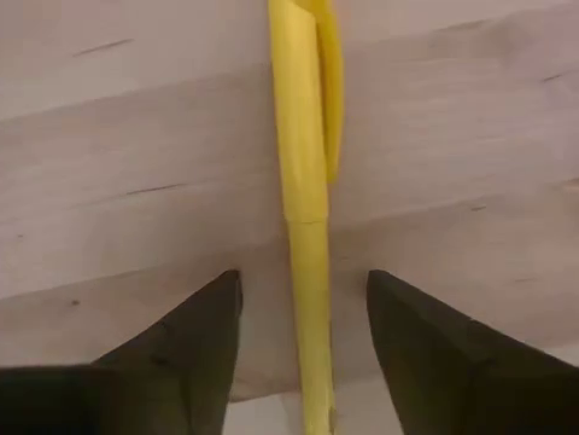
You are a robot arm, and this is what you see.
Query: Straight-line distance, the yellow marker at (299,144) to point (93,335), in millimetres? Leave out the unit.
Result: 79
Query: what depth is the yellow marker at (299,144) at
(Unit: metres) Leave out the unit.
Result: 0.095
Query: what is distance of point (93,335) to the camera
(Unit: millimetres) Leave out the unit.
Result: 109
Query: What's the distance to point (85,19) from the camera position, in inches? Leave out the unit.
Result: 3.8
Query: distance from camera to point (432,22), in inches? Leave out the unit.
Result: 4.1
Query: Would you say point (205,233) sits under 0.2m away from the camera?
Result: yes
